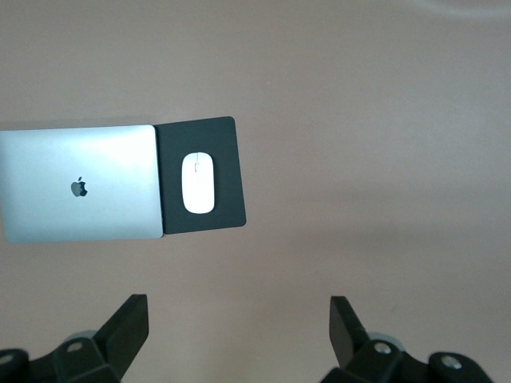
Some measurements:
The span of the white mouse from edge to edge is 5.7 cm.
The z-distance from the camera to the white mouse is 57.0 cm.
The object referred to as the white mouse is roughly 11.3 cm long.
